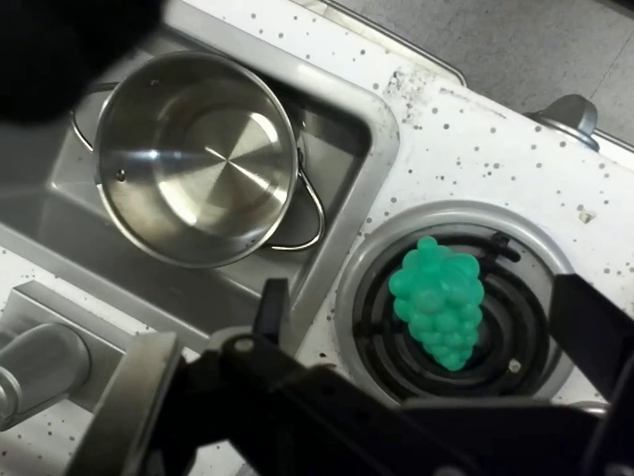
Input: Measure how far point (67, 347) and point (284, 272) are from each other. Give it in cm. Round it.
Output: Best guess: 14 centimetres.
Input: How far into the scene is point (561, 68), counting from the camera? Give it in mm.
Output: Close to 752 millimetres.
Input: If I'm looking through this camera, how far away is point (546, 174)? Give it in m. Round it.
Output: It's about 0.25 metres away.
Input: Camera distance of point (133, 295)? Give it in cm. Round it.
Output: 31 centimetres or so.
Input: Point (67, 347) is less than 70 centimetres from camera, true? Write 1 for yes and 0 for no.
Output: 1
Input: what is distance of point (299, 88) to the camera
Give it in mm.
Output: Its depth is about 266 millimetres.
